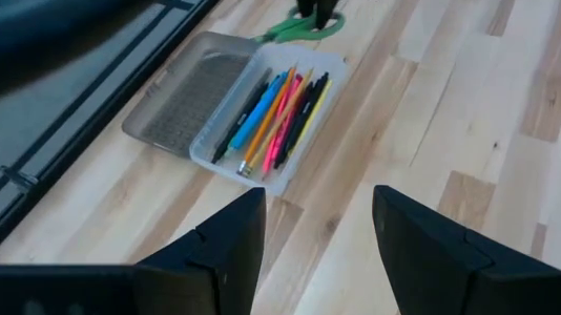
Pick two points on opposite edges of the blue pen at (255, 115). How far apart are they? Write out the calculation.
Actual size: about 13.3 cm
Opposite edges: (233, 148), (286, 72)
Size in the image = sqrt((286 - 233)^2 + (148 - 72)^2) = 93 px
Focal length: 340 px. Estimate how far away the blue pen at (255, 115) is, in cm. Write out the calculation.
Depth = focal length * actual size / size in the image = 340 * 13.3 / 93 = 48.6 cm
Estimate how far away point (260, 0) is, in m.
0.634
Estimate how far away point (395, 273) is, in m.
0.088
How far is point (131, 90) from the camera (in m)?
0.563
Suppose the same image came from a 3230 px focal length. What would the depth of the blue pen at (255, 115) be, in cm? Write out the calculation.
Depth = focal length * actual size / size in the image = 3230 * 13.3 / 93 = 461.9 cm
